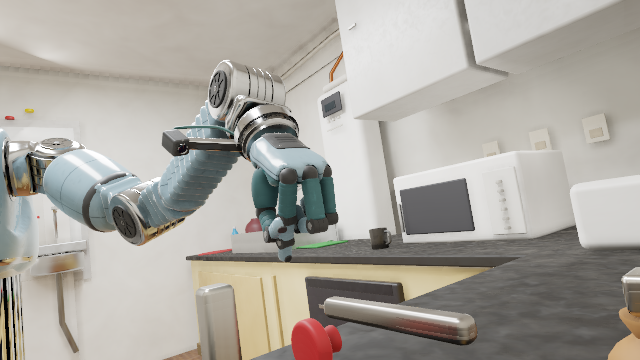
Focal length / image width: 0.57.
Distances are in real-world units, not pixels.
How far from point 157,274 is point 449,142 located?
286.8cm

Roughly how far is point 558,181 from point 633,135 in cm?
43.7

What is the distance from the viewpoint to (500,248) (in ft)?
4.112

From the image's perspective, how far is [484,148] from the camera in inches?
83.93

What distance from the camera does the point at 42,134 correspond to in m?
3.162

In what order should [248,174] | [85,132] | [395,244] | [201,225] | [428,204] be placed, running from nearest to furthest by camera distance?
[428,204] < [395,244] < [85,132] < [201,225] < [248,174]

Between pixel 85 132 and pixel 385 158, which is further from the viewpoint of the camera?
pixel 85 132

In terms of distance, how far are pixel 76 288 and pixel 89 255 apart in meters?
0.281

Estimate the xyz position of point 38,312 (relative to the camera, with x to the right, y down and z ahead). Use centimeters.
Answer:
(-221.3, 104.2, 293.9)

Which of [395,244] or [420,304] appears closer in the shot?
[420,304]

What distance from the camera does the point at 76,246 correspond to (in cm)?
311.8

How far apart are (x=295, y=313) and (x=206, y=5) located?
219.2 centimetres

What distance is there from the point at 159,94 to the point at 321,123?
1947 mm

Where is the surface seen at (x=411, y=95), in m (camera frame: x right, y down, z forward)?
(0.454, -0.419, 1.854)

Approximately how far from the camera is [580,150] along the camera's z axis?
178.8 centimetres

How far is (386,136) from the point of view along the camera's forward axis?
276.9 centimetres

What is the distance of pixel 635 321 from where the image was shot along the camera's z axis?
339 mm

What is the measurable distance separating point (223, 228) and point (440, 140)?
8.292ft

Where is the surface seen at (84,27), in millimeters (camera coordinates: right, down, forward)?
(-1724, -1116, 2736)

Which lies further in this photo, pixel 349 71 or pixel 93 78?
pixel 93 78

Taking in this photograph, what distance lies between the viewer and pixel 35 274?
2826 mm

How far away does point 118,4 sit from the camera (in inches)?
99.64

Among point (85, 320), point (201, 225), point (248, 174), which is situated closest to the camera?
point (85, 320)
